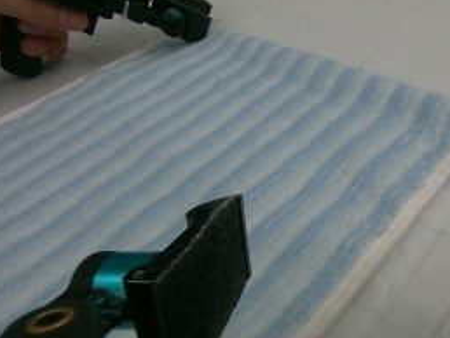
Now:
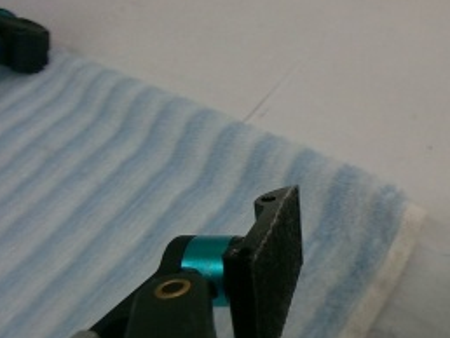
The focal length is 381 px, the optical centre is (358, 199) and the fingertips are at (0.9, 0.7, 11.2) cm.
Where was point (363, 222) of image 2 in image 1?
[444, 122]
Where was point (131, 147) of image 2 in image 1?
[277, 79]
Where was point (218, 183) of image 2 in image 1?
[342, 100]
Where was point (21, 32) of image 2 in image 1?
[196, 15]
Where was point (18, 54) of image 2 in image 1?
[190, 29]
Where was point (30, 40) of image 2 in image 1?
[199, 21]
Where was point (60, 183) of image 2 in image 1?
[228, 96]
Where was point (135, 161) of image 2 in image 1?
[280, 87]
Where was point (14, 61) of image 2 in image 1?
[187, 33]
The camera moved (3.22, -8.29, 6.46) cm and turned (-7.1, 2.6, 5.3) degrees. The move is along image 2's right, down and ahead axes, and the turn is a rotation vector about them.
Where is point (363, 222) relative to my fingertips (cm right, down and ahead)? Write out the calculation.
In image 1: (444, 122)
Lens distortion: small
Without the rotation = (444, 122) rotated by (7.1, -2.6, -5.3) degrees = (419, 65)
Disparity in y = 65 - 222 = -157 px
Pixels from centre = 65 - 199 = -134 px
Depth = (focal length * move down - pixels from centre * move ahead) / disparity = (381 * (-8.29) - (-134) * 6.46) / (-157) = (-3158.49 - (-865.64)) / (-157) = -2292.85 / (-157) = 14.6 cm
Right of the camera = (x - centre x) * depth / focal length = (363 - 358) * 14.6 / 381 = 0.2 cm
Down from the camera = (y - centre y) * depth / focal length = (222 - 199) * 14.6 / 381 = 0.9 cm
Offset = (right, down, depth) - fingertips = (0.2, 0.9, 14.6) - (0.9, 0.7, 11.2) = (-0.7, 0.2, 3.4) cm
Would the fingertips close on that exact spot? no
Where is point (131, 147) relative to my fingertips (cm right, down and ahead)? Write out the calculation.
In image 1: (277, 79)
Lens distortion: small
Without the rotation = (277, 79) rotated by (7.1, -2.6, -5.3) degrees = (241, 32)
Disparity in y = 32 - 147 = -115 px
Pixels from centre = 32 - 199 = -167 px
Depth = (focal length * move down - pixels from centre * move ahead) / disparity = (381 * (-8.29) - (-167) * 6.46) / (-115) = (-3158.49 - (-1078.82)) / (-115) = -2079.67 / (-115) = 18.1 cm
Right of the camera = (x - centre x) * depth / focal length = (131 - 358) * 18.1 / 381 = -10.8 cm
Down from the camera = (y - centre y) * depth / focal length = (147 - 199) * 18.1 / 381 = -2.5 cm
Offset = (right, down, depth) - fingertips = (-10.8, -2.5, 18.1) - (0.9, 0.7, 11.2) = (-11.7, -3.2, 6.9) cm
Would the fingertips close on that exact spot? no
